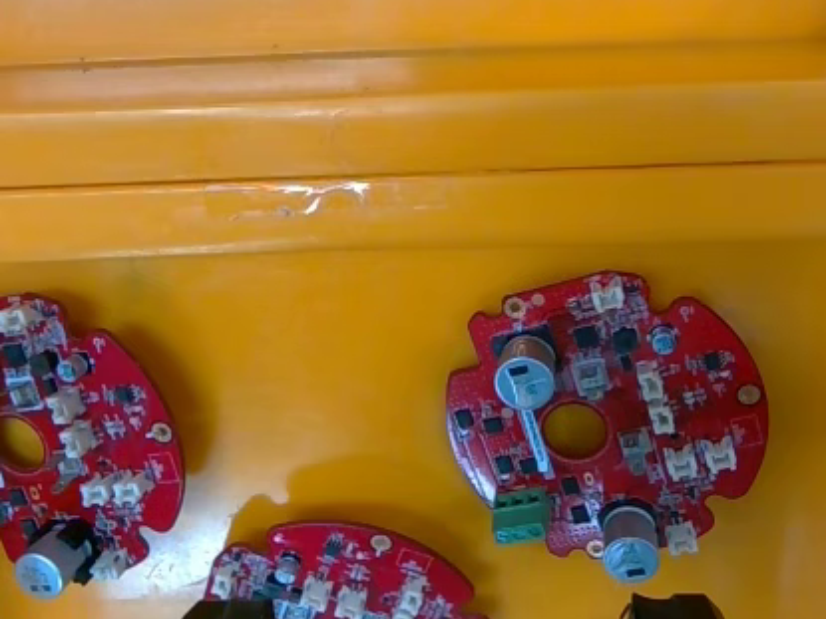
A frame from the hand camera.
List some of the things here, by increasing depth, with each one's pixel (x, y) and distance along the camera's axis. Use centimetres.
red circuit board: [681, 399]; 21.9 cm
red circuit board: [114, 460]; 22.6 cm

